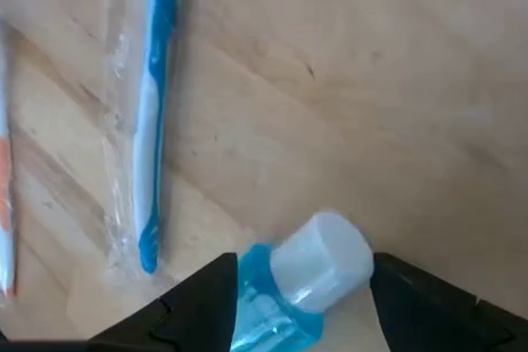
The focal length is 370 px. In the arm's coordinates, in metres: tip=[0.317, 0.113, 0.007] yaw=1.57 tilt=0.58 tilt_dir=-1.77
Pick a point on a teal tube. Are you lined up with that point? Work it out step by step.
Teal tube: at (295, 286)
Where the gripper would land: (305, 266)
Offset right in the image ≈ 0.000 m
Offset up in the image ≈ -0.004 m
Image right, in the arm's axes = (cos(yaw), sin(yaw)) = (cos(1.57), sin(1.57)) = (0.001, 1.000)
Image up, in the arm's axes = (-sin(yaw), cos(yaw)) = (-1.000, 0.001)
Move = offset right × image right + offset up × image up = 0.000 × (0.001, 1.000) + (-0.004) × (-1.000, 0.001) = (0.004, 0.000) m
New position = tip + move = (0.317, 0.113) + (0.004, 0.000) = (0.321, 0.113) m
Distance to move = √(0.004² + 0.000²) = 0.004 m
Lined up (within 0.02 m)? 0.004 < 0.02, so yes
